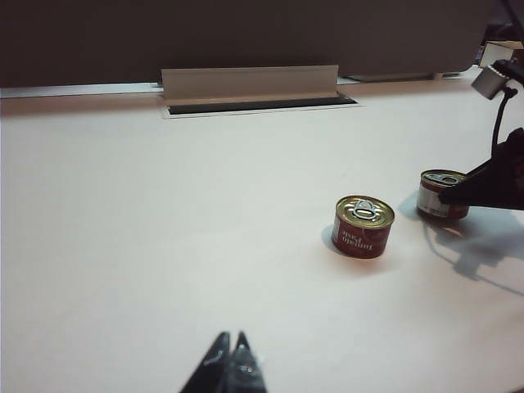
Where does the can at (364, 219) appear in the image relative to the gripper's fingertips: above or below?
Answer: above
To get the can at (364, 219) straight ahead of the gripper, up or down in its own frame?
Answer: down
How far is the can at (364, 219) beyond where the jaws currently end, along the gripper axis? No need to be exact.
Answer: 9 inches
